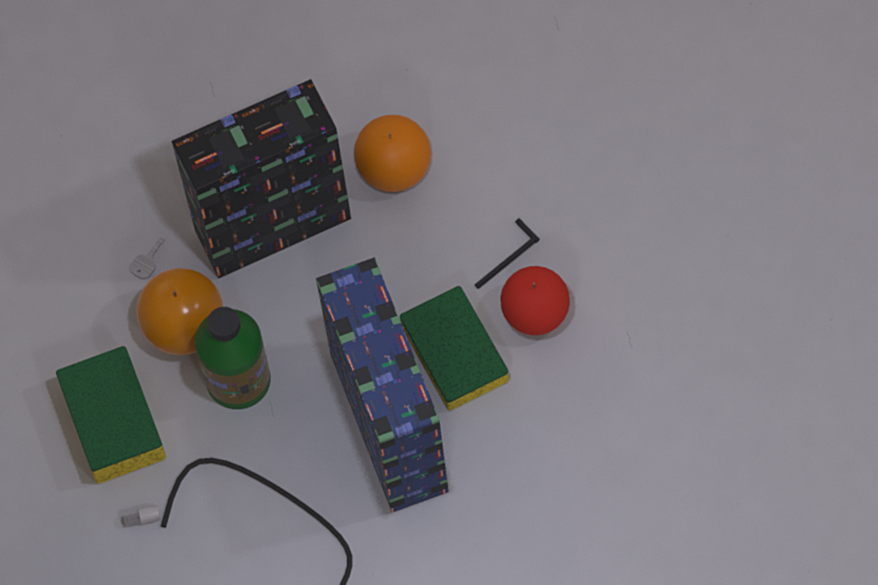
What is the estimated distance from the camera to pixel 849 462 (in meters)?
3.472

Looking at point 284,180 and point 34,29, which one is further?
point 34,29

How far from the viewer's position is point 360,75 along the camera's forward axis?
3.659m

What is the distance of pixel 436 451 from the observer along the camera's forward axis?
11.057 ft

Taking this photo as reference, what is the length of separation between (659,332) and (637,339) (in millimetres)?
23

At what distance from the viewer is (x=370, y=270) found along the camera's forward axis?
11.038 feet

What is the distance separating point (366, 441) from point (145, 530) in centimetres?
22.7

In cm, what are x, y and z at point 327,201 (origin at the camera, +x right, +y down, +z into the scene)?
(-10.8, -8.8, 353.7)

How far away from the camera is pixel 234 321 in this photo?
11.159 feet

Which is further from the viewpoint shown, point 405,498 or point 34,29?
point 34,29

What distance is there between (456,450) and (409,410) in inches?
7.80

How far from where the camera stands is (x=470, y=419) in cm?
350.8

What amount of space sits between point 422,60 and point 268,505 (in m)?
0.494

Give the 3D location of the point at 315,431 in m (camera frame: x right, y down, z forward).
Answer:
(-0.118, 0.134, 3.510)

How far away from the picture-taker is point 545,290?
3491mm

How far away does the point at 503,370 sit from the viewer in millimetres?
3496
